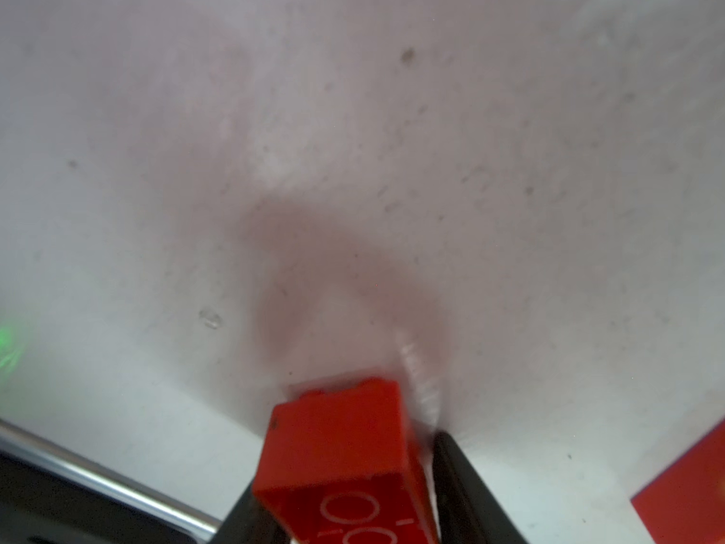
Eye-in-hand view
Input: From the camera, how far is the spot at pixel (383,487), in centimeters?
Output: Maybe 6.9cm.
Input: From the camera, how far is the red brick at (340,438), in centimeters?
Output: Maybe 6.7cm.
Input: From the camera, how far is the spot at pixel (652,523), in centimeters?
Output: Maybe 10.2cm.
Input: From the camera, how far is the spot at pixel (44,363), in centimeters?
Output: Maybe 7.9cm.
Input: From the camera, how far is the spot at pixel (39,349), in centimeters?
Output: Maybe 7.7cm.
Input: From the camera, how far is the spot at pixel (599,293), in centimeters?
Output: Maybe 6.8cm.
